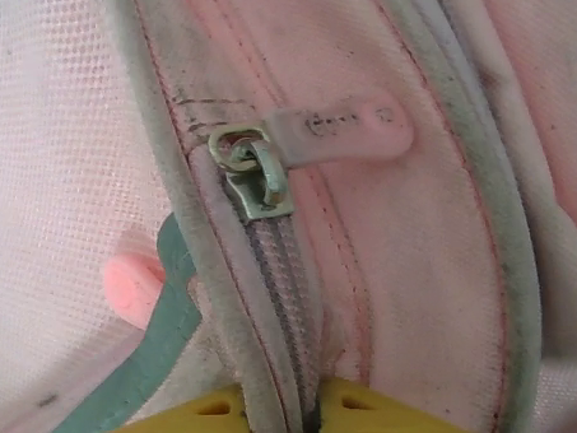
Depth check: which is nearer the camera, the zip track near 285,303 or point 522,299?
The zip track near 285,303, I think.

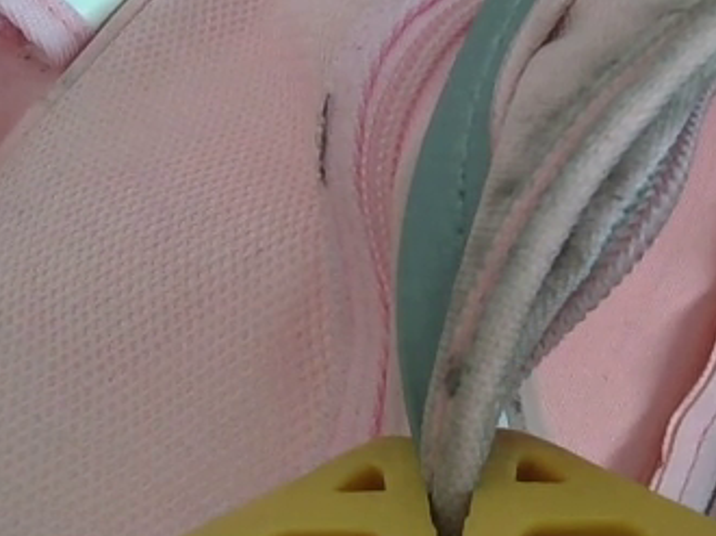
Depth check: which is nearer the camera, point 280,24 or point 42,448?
Point 42,448, I think.

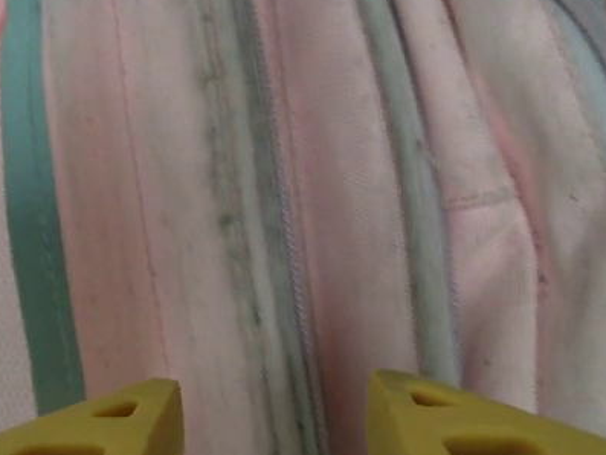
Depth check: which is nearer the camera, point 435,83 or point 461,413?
Point 461,413, I think.

